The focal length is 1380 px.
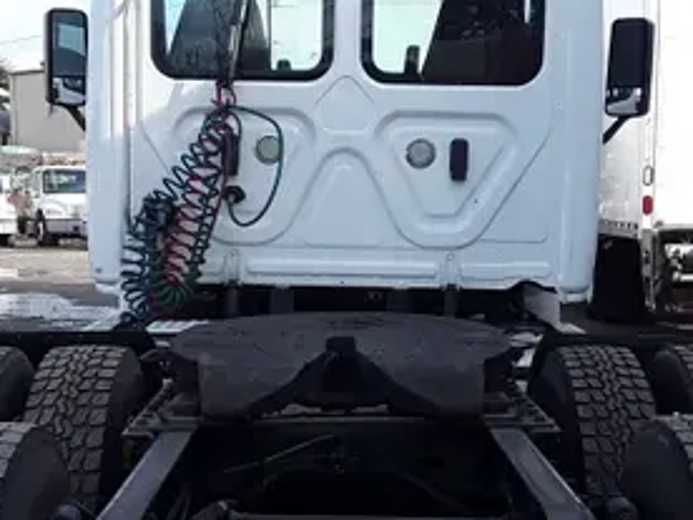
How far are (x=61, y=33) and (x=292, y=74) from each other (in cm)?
94

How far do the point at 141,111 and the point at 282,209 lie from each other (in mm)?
677

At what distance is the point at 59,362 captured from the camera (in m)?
4.71

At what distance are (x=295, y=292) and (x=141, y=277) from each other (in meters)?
0.63

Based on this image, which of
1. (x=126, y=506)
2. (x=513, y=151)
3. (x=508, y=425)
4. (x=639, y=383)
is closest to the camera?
(x=126, y=506)

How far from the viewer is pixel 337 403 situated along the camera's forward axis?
357cm

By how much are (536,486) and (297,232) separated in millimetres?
2804

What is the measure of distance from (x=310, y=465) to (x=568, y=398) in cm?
125

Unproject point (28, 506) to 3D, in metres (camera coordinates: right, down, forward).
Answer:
(-0.64, 0.49, 2.77)

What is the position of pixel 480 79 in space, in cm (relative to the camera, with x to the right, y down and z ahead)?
(53, -72, 552)

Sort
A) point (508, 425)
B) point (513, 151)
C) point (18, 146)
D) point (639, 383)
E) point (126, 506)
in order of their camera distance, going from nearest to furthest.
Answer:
point (126, 506) < point (508, 425) < point (639, 383) < point (513, 151) < point (18, 146)

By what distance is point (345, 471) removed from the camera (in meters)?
3.61

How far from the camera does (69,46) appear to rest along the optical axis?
5598 millimetres

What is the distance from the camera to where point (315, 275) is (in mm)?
5556

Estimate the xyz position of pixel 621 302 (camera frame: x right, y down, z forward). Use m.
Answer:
(2.85, 0.44, 14.33)

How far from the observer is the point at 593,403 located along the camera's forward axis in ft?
14.7

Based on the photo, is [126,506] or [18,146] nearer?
[126,506]

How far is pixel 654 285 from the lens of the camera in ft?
42.5

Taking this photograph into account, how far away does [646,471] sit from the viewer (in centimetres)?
301

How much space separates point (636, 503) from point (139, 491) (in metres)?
1.08

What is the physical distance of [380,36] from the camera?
5.53m

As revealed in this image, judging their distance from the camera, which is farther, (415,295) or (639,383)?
(415,295)

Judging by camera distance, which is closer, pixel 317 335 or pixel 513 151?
pixel 317 335
